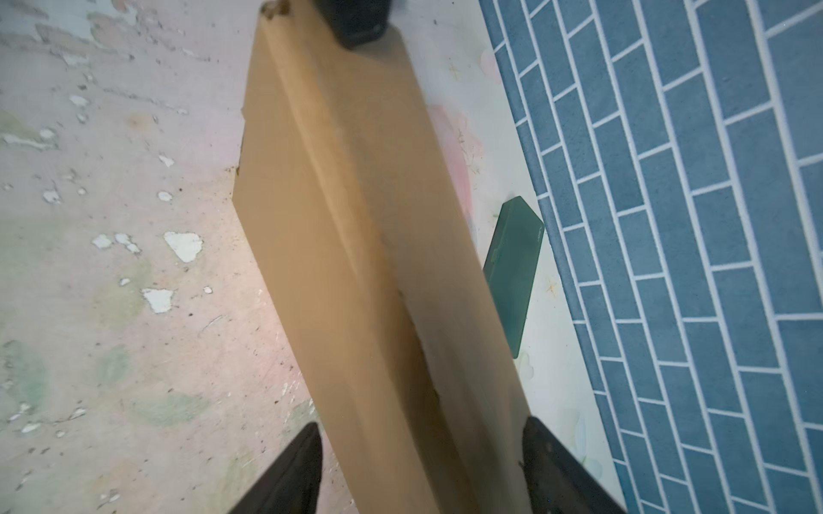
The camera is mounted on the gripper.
Sideways, where's the dark green block at pixel (510, 266) compared to the fingertips, in cm? Just the number. Use signs: + is right.
12
Could you tell me the side and height adjustment to line the gripper up with the cardboard at pixel (347, 206), in cm? Just the number. Count right and up as positive.
(-2, 7)
How much farther forward along the approach axis is the cardboard at pixel (347, 206) than the fingertips, in cm? Just the number.
2
